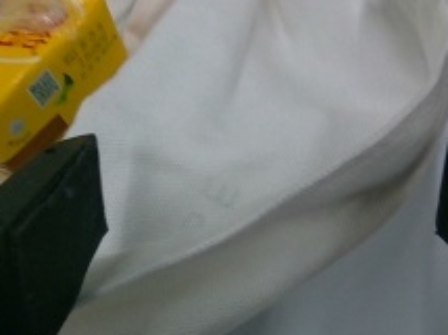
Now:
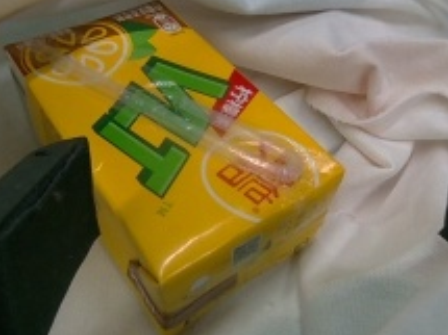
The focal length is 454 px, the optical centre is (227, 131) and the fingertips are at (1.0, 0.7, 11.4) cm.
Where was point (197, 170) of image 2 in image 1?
out of view
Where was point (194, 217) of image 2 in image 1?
out of view
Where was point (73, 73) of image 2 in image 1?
out of view
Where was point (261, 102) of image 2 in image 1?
out of view
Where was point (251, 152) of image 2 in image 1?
[21, 15]
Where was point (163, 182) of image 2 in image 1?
out of view
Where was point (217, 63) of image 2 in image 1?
out of view
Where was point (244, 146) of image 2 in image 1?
[15, 14]
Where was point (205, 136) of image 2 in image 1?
out of view
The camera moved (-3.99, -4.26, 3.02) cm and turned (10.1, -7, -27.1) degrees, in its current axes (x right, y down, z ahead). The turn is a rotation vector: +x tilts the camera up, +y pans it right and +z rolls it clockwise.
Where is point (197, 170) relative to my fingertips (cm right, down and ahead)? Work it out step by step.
Same point in image 1: out of view, so can't triangulate
Estimated depth ≈ 13.2 cm
Right of the camera = (x − centre x) × depth / focal length = (197 − 227) × 13.2 / 454 = -0.9 cm
Down from the camera = (y − centre y) × depth / focal length = (170 − 131) × 13.2 / 454 = 1.1 cm
Offset = (right, down, depth) − fingertips = (-0.9, 1.1, 13.2) − (1.0, 0.7, 11.4) = (-1.9, 0.4, 1.8) cm
If I closed now, would that point be between the fingertips? no
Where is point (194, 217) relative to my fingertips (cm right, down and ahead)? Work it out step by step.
Same point in image 1: out of view, so can't triangulate
Estimated depth ≈ 12.0 cm
Right of the camera = (x − centre x) × depth / focal length = (194 − 227) × 12.0 / 454 = -0.9 cm
Down from the camera = (y − centre y) × depth / focal length = (217 − 131) × 12.0 / 454 = 2.3 cm
Offset = (right, down, depth) − fingertips = (-0.9, 2.3, 12.0) − (1.0, 0.7, 11.4) = (-1.9, 1.6, 0.6) cm
If I closed now, would that point be between the fingertips? maybe
